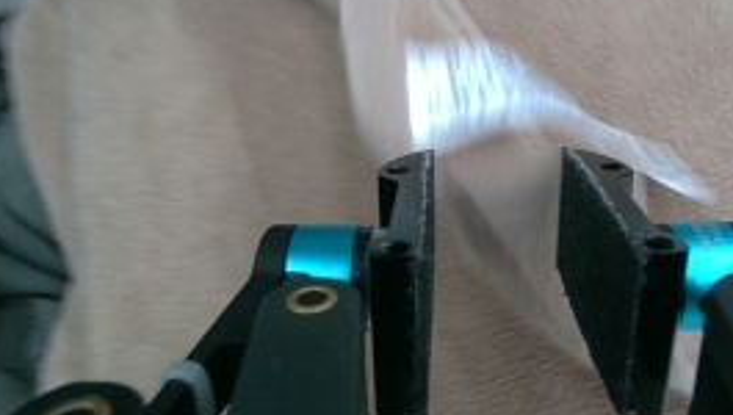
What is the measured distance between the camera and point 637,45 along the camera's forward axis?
8.47 inches

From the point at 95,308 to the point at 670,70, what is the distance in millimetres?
226

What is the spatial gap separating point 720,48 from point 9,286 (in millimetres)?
378

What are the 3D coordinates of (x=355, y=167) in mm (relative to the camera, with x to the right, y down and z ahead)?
(-3, -15, 227)

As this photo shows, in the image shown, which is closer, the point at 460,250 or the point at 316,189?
the point at 460,250

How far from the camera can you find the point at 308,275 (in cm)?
8.1

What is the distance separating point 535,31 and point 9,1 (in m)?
1.522

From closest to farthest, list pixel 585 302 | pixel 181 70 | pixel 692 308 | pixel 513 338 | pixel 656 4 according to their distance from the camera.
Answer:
pixel 692 308 → pixel 585 302 → pixel 513 338 → pixel 656 4 → pixel 181 70

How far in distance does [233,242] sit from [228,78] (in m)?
0.082

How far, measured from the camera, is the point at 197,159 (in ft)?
0.826

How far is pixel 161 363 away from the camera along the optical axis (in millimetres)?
211

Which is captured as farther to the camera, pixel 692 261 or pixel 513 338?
pixel 513 338

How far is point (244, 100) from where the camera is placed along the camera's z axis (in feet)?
0.854

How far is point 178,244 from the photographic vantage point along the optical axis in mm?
234

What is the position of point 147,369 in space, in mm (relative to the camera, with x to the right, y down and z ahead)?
(-72, 54, 212)

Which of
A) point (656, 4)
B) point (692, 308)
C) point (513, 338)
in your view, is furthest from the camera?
point (656, 4)

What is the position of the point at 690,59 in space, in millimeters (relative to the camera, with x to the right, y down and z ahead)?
(119, -54, 206)

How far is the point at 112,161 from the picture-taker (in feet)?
0.870

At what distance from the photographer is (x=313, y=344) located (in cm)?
6.4

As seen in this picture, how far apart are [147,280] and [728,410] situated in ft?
0.670

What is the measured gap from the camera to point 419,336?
0.267ft

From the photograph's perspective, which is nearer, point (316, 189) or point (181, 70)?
point (316, 189)

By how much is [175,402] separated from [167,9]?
0.280 meters
